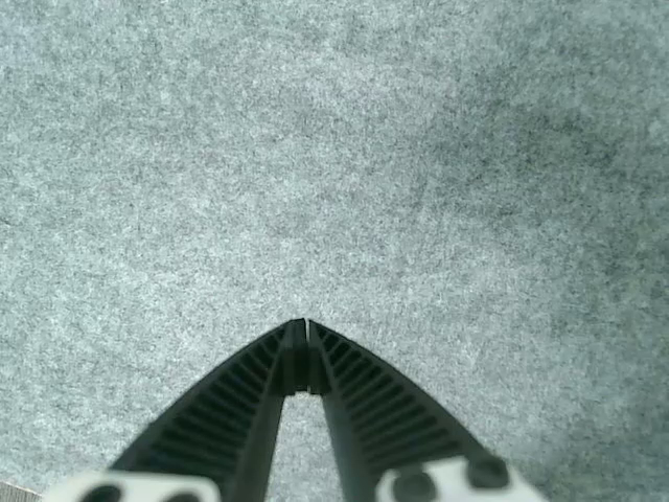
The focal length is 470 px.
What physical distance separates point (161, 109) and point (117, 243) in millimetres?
74

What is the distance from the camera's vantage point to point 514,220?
231 mm

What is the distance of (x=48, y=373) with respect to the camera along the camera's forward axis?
10.46 inches

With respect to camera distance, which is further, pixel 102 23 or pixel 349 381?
pixel 102 23

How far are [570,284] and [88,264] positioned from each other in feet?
0.817

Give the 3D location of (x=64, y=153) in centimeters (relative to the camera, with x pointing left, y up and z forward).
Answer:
(13.8, 5.1, 24.4)

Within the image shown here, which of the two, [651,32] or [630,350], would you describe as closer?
[651,32]

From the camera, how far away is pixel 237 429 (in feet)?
0.297

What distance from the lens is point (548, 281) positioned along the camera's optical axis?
0.235m

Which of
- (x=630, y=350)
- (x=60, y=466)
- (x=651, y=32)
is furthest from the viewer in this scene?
(x=60, y=466)

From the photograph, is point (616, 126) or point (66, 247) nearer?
point (616, 126)

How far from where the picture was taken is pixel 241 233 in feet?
0.799

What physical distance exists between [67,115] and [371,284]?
0.581 ft

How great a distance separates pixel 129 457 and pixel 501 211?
199 millimetres

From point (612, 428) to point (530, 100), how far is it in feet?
0.562

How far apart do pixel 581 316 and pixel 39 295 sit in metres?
0.285

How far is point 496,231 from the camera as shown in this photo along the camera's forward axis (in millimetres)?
233

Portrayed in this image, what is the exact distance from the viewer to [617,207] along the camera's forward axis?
22.7cm

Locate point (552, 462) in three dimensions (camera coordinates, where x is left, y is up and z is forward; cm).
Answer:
(-11.6, -11.1, 25.0)

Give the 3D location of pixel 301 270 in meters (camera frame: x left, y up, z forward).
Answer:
(0.016, -0.009, 0.244)

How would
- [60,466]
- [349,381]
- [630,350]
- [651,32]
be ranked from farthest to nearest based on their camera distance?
1. [60,466]
2. [630,350]
3. [651,32]
4. [349,381]

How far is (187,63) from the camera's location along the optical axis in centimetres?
23.1

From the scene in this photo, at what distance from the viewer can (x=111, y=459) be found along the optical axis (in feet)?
0.894
